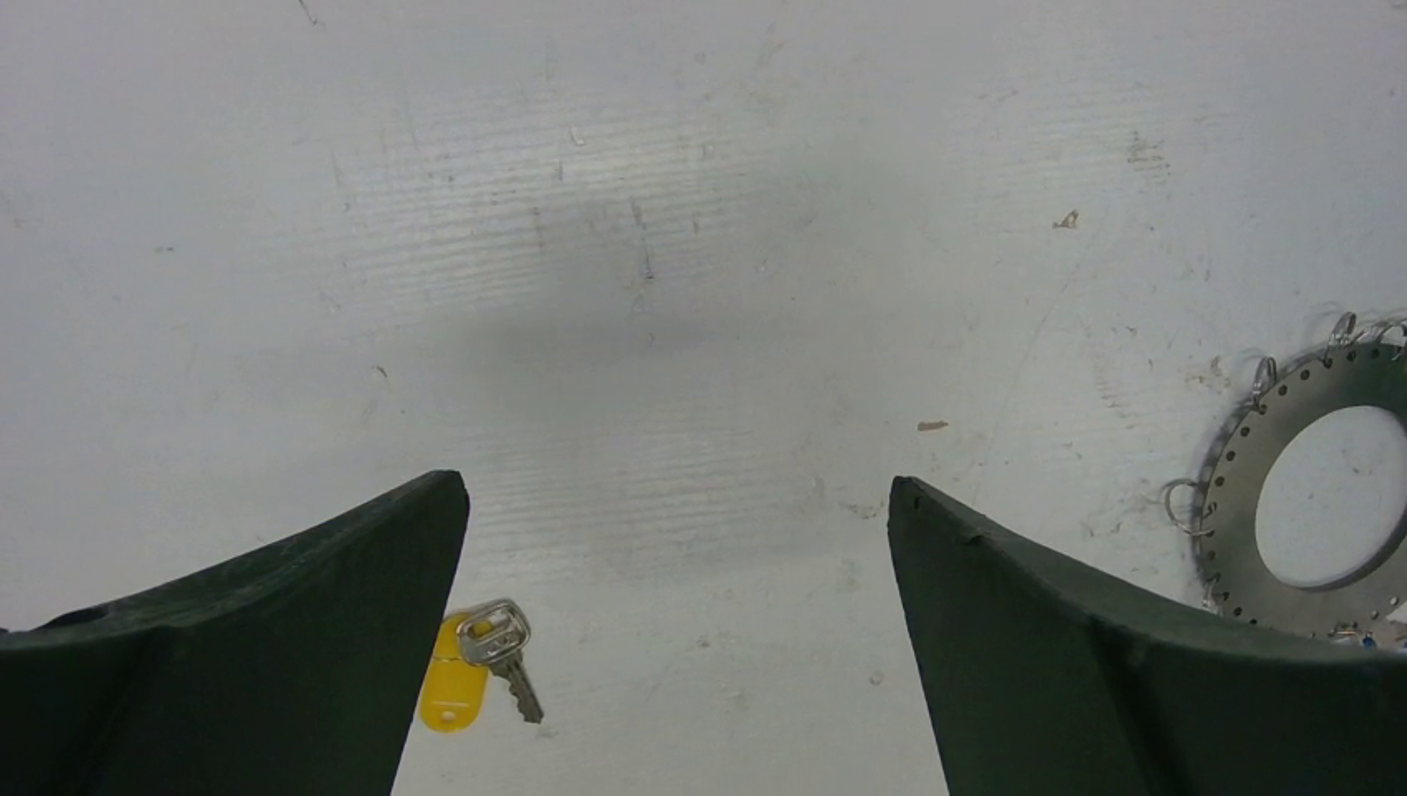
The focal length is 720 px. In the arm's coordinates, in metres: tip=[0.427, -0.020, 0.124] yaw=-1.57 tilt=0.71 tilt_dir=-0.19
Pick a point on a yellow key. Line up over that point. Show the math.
Yellow key: pixel (457, 680)
Going straight down, the gripper lands at: (636, 396)
Offset right in the picture ~ -0.069 m
Offset up in the picture ~ -0.108 m
Picture right, in the arm's axes = (cos(yaw), sin(yaw)) = (cos(-1.57), sin(-1.57)) = (0.001, -1.000)
Picture up, in the arm's axes = (-sin(yaw), cos(yaw)) = (1.000, 0.001)
Move = offset right * picture right + offset up * picture up = -0.069 * (0.001, -1.000) + (-0.108) * (1.000, 0.001) = (-0.108, 0.069) m
Goal = tip + move = (0.427, -0.020) + (-0.108, 0.069) = (0.319, 0.049) m
Length of the move = sqrt((-0.108)**2 + 0.069**2) = 0.128 m
Lined up to begin with (within 0.02 m)? 0.128 >= 0.02, so no
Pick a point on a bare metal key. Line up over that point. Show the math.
Bare metal key: pixel (495, 630)
Going straight down, the gripper lands at: (636, 396)
Offset right in the picture ~ -0.054 m
Offset up in the picture ~ -0.089 m
Picture right, in the arm's axes = (cos(yaw), sin(yaw)) = (cos(-1.57), sin(-1.57)) = (0.001, -1.000)
Picture up, in the arm's axes = (-sin(yaw), cos(yaw)) = (1.000, 0.001)
Move = offset right * picture right + offset up * picture up = -0.054 * (0.001, -1.000) + (-0.089) * (1.000, 0.001) = (-0.089, 0.054) m
Goal = tip + move = (0.427, -0.020) + (-0.089, 0.054) = (0.338, 0.034) m
Length of the move = sqrt((-0.089)**2 + 0.054**2) = 0.104 m
Lined up to begin with (within 0.02 m)? 0.104 >= 0.02, so no
